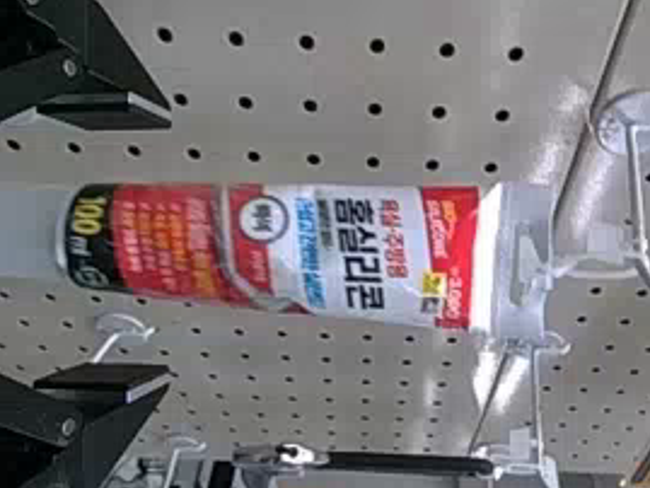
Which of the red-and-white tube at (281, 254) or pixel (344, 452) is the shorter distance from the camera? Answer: the red-and-white tube at (281, 254)
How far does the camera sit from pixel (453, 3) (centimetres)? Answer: 20.5 centimetres
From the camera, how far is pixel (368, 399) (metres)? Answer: 0.421 metres
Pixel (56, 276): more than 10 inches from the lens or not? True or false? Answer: false
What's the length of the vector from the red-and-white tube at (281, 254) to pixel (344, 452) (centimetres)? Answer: 18.3 centimetres
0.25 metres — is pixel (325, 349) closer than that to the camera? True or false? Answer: false
